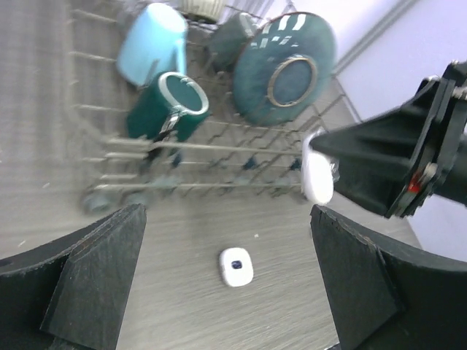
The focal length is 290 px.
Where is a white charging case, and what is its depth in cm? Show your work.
Pixel: (236, 262)
Edge pixels: (233, 248), (239, 286)
Span in pixels = √((239 − 233)² + (286 − 248)²) = 38 px
Physical span ≈ 5.2 cm
Distance = focal length × physical span / span in pixels = 290 × 5.2 / 38 = 39.7 cm
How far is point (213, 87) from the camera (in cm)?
58.5
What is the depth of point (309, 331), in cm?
43.2
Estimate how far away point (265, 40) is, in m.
0.432
